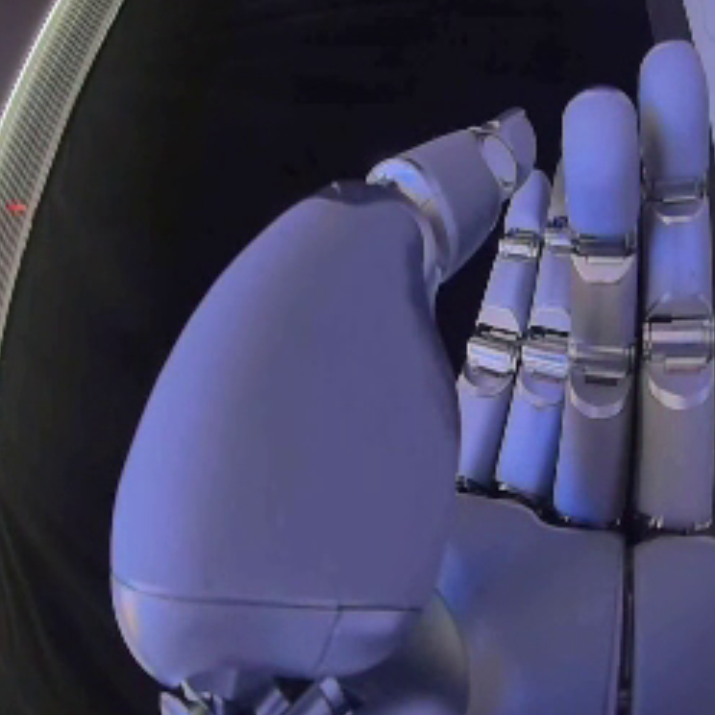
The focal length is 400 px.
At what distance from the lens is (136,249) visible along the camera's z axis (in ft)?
3.21

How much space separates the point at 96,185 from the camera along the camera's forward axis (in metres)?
1.09

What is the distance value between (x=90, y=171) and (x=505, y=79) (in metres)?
1.31

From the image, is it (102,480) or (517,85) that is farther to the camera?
(102,480)

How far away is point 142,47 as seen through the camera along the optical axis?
1135 mm

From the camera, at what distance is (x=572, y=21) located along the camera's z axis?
655 mm

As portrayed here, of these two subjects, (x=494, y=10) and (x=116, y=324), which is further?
(x=116, y=324)

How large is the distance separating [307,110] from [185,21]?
2.256ft

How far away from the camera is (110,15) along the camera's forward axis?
1261 millimetres

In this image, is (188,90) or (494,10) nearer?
(494,10)

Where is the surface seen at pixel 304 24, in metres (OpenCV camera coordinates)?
(-0.165, -0.699, 0.884)

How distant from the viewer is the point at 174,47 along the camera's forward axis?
1.06m

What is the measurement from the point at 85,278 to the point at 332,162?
2.766 feet

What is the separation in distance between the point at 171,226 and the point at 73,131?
0.79m

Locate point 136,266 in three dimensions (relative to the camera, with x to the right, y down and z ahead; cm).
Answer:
(-60.2, -17.3, 96.9)

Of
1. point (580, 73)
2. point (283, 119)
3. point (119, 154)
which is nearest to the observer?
point (580, 73)

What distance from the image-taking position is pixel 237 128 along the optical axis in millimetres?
904

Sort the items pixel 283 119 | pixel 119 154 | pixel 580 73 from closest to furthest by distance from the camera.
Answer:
1. pixel 580 73
2. pixel 283 119
3. pixel 119 154

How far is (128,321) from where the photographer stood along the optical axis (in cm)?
95.9

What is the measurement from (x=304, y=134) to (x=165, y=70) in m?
0.64

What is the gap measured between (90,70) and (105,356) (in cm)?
104.1

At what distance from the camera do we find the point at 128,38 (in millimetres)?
1185

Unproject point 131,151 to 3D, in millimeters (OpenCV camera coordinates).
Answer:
(-725, -476, 1049)
